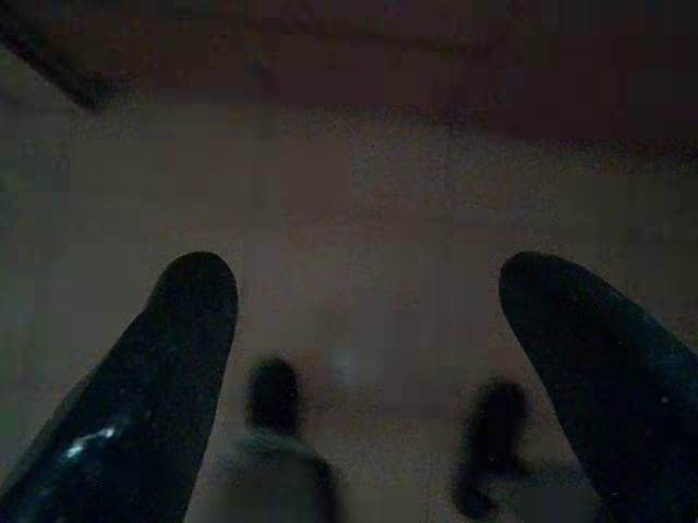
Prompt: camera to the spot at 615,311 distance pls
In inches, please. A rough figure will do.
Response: Looks like 3 inches.

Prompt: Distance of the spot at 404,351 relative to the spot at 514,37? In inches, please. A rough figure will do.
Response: 17 inches or so.

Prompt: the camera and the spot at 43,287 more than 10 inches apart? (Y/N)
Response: Y.

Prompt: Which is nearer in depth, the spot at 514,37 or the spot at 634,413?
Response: The spot at 634,413 is nearer.

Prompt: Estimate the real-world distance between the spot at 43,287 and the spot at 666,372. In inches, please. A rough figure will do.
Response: Just about 29 inches.

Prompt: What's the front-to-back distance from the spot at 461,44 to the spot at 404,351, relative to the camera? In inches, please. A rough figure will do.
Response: Looks like 7 inches.

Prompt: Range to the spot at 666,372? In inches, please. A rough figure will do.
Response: Depth: 2 inches.

